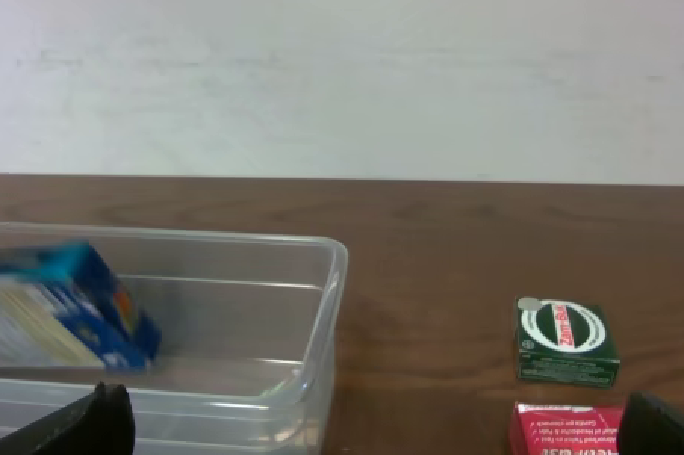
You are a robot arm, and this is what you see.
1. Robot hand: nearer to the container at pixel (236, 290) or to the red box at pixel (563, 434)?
The red box.
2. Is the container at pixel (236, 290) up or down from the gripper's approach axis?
Down.
